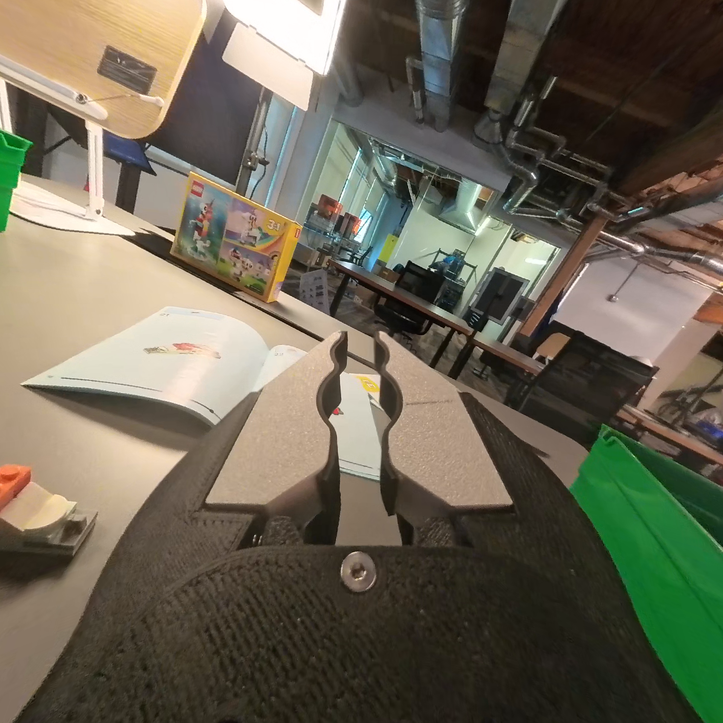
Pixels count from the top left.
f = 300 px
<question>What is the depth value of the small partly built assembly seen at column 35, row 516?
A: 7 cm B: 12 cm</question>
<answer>B</answer>
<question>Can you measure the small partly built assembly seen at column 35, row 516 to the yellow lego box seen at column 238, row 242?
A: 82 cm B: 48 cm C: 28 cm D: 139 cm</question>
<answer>B</answer>
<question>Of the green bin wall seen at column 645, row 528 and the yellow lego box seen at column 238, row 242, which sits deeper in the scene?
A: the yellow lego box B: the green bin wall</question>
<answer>A</answer>
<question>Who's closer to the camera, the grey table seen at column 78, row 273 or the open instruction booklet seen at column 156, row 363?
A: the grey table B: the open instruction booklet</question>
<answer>B</answer>
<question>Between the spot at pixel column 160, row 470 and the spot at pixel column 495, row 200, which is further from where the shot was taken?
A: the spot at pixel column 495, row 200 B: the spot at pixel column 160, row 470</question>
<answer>A</answer>
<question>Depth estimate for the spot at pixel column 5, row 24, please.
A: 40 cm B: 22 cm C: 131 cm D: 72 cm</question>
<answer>A</answer>
